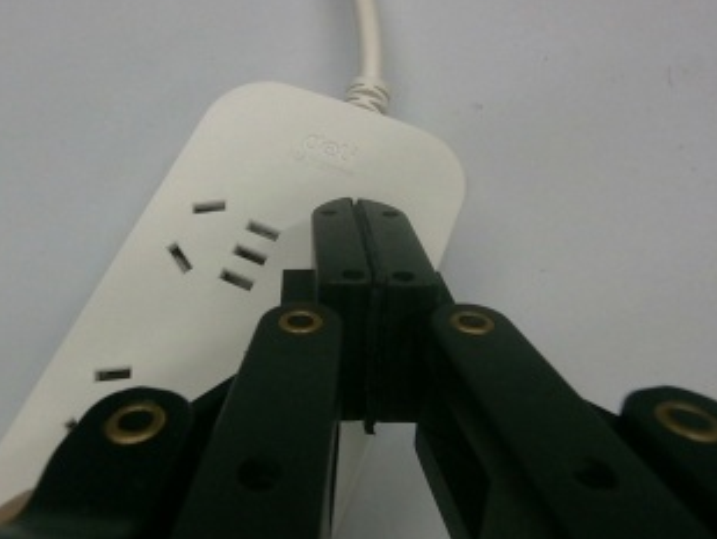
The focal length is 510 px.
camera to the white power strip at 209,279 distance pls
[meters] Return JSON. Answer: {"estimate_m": 0.110}
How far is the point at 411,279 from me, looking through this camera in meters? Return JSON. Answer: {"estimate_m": 0.084}
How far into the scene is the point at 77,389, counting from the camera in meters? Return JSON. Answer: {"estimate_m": 0.100}
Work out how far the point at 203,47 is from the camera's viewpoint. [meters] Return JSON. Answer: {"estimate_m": 0.174}
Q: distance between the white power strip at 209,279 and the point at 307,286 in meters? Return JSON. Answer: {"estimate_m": 0.029}
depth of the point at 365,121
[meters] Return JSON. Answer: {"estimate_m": 0.125}
